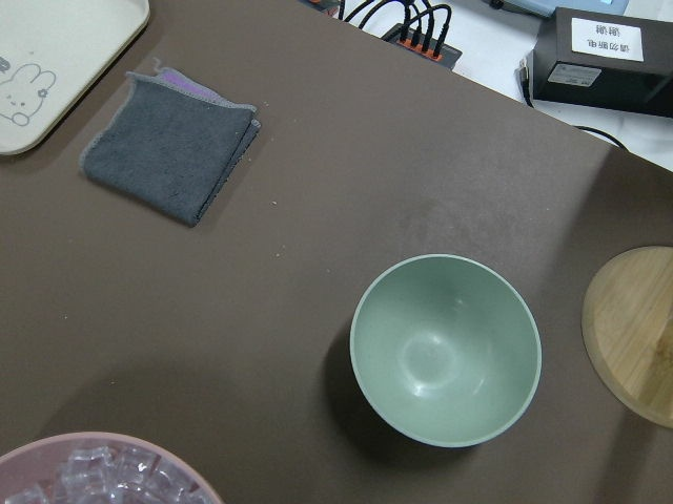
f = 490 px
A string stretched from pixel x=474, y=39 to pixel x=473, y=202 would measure 11.6 inches.
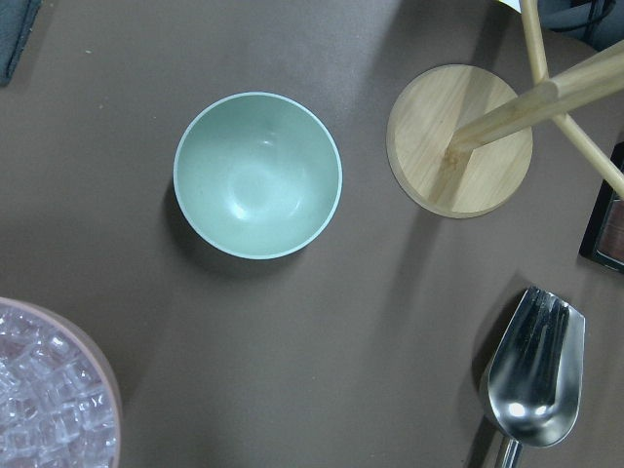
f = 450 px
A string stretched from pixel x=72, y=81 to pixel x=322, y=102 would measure 8.7 inches.
